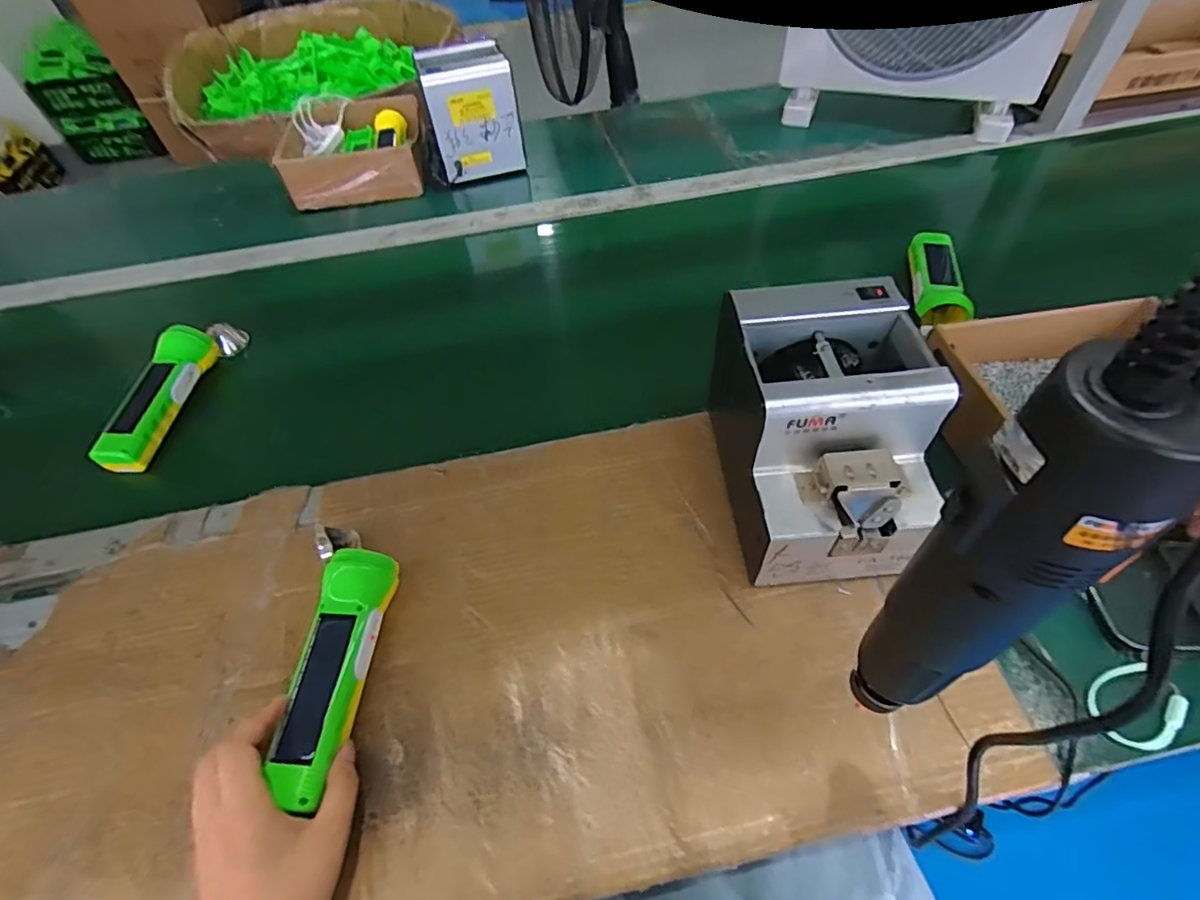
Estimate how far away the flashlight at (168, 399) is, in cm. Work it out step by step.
Edge pixels: (221, 323), (101, 468)
Real size ≈ 19.9 cm
Apparent size = √((221 - 101)² + (468 - 323)²) = 188 px
Focal length ≈ 550 px
Depth = focal length · real size / apparent size = 550 · 19.9 / 188 = 58.2 cm
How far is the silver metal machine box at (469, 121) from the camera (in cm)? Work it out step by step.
Edge pixels: (458, 42), (485, 179)
Real size ≈ 20.7 cm
Apparent size = √((485 - 458)² + (179 - 42)²) = 140 px
Depth = focal length · real size / apparent size = 550 · 20.7 / 140 = 81.3 cm
